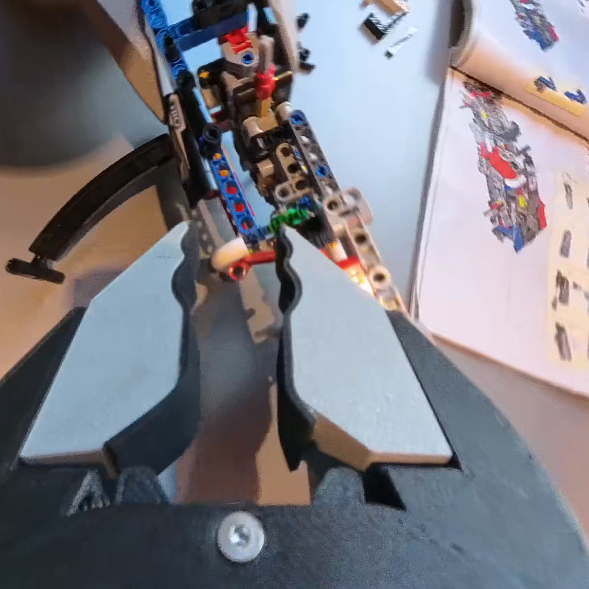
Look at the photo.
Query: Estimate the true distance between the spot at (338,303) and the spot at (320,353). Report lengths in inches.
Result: 0.7 in
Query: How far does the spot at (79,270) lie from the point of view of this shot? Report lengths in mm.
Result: 198 mm
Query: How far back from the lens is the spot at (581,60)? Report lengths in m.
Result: 0.424 m
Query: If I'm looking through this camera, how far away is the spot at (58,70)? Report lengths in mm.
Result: 211 mm
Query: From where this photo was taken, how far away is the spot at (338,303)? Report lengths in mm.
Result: 100 mm
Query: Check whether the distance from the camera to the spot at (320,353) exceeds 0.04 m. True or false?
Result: True
